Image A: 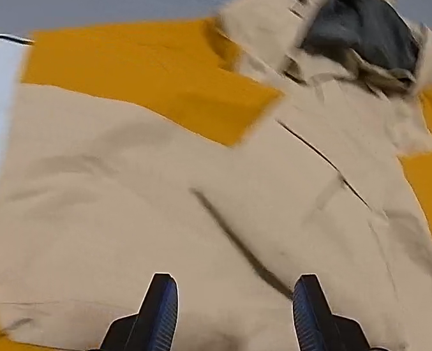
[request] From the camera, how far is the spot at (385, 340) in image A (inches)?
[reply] 10.0
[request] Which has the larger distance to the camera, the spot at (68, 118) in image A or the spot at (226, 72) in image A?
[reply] spot at (226, 72) in image A
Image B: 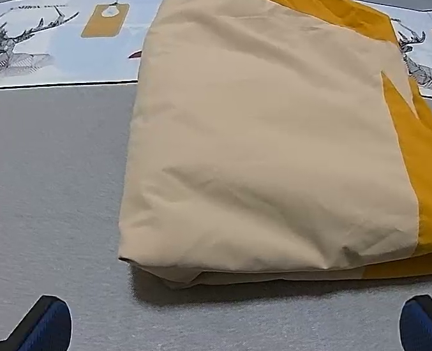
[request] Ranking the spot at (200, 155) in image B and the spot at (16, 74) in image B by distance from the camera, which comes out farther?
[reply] spot at (16, 74) in image B
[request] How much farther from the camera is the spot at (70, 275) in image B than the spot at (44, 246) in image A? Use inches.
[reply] 1.4
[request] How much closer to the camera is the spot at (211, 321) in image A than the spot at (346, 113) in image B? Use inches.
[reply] 2.4
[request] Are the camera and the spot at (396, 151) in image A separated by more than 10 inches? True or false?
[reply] true
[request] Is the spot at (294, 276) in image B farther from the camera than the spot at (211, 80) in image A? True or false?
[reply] false
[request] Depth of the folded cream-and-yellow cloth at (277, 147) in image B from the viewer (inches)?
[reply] 10.6
